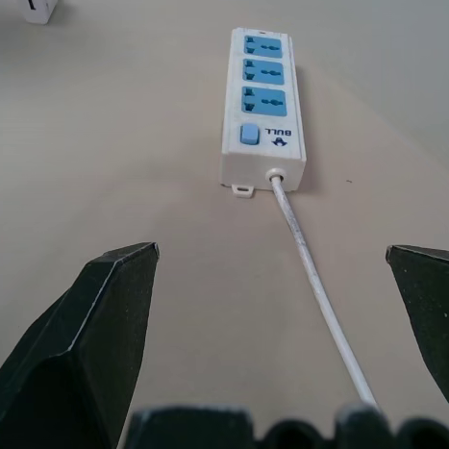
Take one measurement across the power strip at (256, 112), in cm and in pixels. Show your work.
True size ≈ 5.6 cm
Endpoints: (225, 111), (300, 115)
Apparent size = √((300 - 225)² + (115 - 111)²) = 75 px
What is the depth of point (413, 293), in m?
0.090
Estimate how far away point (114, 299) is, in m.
0.071
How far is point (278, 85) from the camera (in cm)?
30.6
